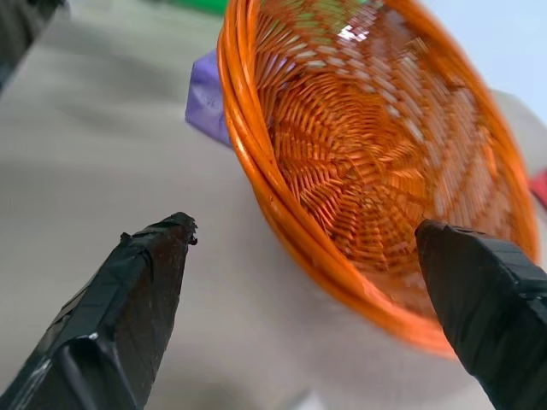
**Question:** How do the spot at pixel [354, 61] and the spot at pixel [131, 288] compare, which is closer to the camera?
**Answer:** the spot at pixel [131, 288]

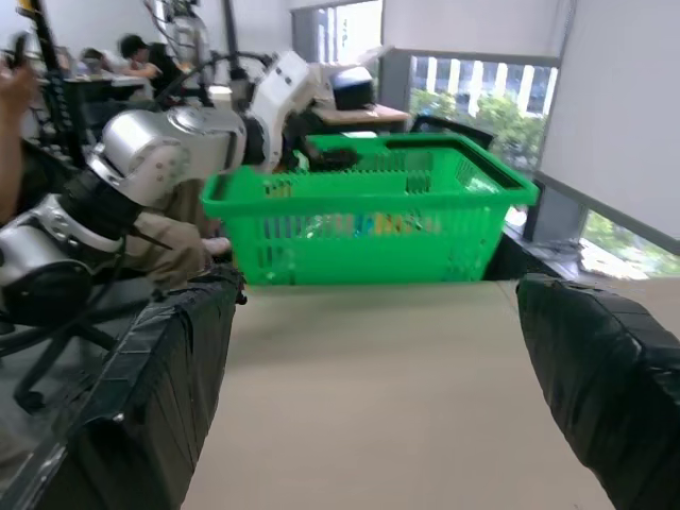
**Question:** How do the spot at pixel [277, 133] and the spot at pixel [171, 306] compare, which is closer to the camera?
**Answer:** the spot at pixel [171, 306]

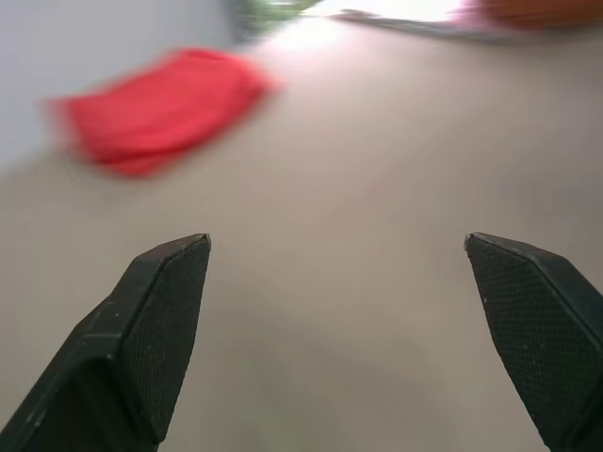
**Question:** How do the spot at pixel [511, 316] and the spot at pixel [585, 402] compare, which is closer to the camera?
**Answer:** the spot at pixel [585, 402]

